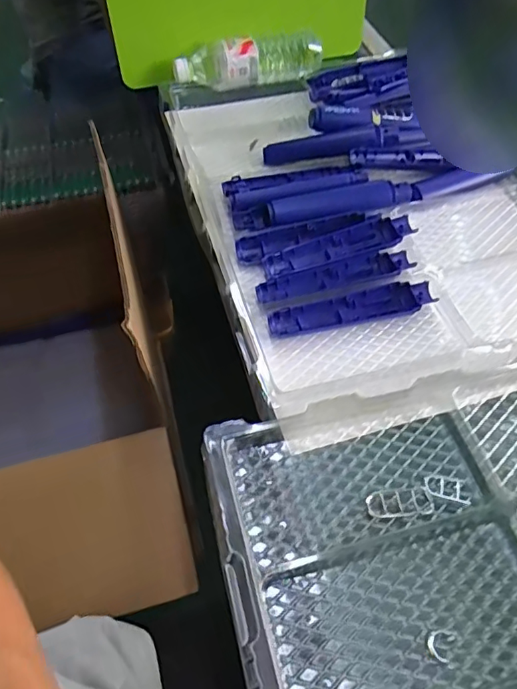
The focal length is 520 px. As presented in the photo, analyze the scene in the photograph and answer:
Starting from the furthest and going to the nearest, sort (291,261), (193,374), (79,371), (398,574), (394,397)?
(193,374) → (79,371) → (291,261) → (394,397) → (398,574)

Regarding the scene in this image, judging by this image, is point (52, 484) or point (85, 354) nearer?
point (52, 484)

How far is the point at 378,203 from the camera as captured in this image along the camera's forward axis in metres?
0.596

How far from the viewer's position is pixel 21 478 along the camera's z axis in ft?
1.888

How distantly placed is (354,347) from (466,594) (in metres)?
0.227

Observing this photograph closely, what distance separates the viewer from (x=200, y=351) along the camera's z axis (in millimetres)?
1314

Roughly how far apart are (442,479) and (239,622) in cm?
19.4

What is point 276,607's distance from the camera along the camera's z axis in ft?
1.216

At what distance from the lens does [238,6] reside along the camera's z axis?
902 millimetres

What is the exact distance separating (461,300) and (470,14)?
1.073 meters

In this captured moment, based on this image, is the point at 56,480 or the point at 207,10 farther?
the point at 207,10

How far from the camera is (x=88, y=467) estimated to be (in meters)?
0.591

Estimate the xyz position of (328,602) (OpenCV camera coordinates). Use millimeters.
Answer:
(50, 184, 377)

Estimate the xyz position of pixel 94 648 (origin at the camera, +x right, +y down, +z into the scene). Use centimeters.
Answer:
(-13.7, 25.4, 44.1)

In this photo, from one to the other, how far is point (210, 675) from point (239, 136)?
634mm

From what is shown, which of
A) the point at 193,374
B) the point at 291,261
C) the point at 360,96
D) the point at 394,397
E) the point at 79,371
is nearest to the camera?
the point at 394,397

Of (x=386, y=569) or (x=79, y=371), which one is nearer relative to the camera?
(x=386, y=569)

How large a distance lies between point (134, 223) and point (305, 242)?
1.816 ft

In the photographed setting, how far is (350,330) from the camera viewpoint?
1.703 feet

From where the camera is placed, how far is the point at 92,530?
59.5 cm

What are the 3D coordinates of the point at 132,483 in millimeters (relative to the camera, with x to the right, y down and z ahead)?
(-144, 159, 602)

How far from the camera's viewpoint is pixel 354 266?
0.561 metres

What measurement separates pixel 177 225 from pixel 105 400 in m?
0.386
